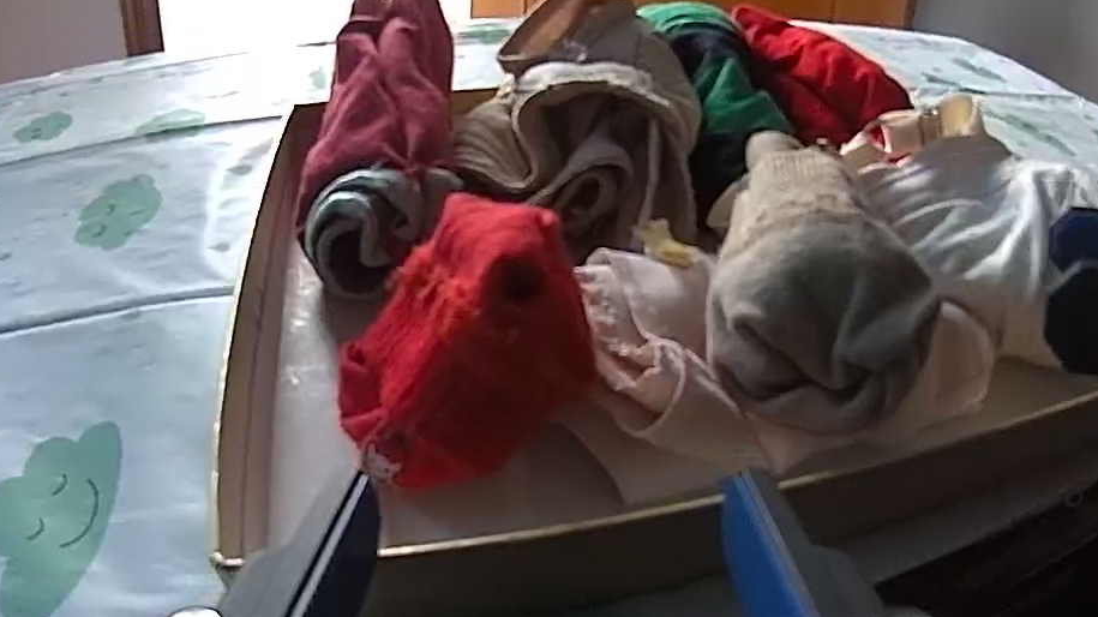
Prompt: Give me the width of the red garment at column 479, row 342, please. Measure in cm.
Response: 6.6

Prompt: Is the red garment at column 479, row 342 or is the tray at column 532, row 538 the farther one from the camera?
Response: red garment

